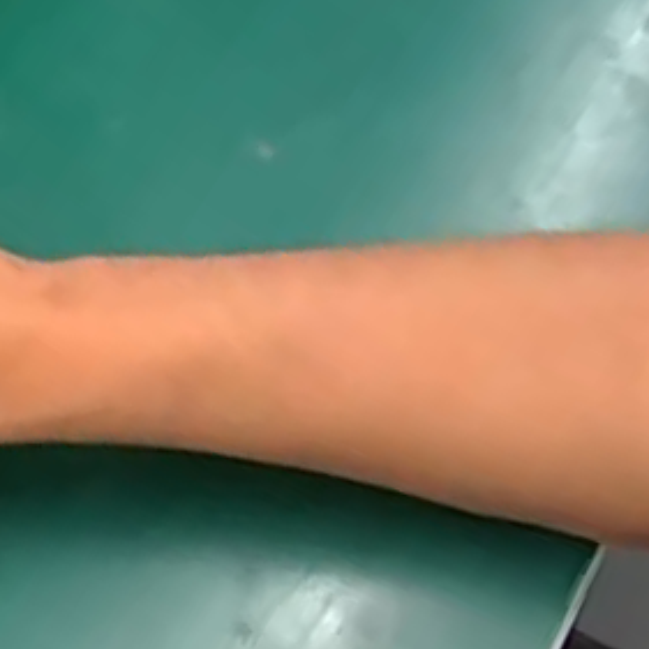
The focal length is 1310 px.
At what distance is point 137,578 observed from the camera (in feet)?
1.162

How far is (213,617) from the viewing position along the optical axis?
0.351 m

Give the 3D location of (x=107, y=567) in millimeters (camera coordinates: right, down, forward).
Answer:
(-60, 67, 355)

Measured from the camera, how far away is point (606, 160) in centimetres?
44.5

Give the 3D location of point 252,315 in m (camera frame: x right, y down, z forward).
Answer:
(-0.018, -0.002, 0.328)

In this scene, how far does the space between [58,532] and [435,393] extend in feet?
0.371

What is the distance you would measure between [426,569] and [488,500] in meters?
0.026

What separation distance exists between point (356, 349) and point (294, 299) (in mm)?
22

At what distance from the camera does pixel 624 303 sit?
1.114ft

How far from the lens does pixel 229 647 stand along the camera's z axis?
34.7 centimetres

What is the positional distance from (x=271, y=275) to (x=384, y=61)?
0.153 metres

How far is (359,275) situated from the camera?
34.4 cm

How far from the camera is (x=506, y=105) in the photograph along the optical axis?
0.457 m

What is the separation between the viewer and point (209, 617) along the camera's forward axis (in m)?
0.351

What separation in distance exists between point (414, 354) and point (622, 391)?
52 mm

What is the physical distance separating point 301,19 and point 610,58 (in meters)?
0.109

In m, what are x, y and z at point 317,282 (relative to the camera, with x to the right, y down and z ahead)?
(-0.002, -0.011, 0.342)

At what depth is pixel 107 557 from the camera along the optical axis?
0.356 meters
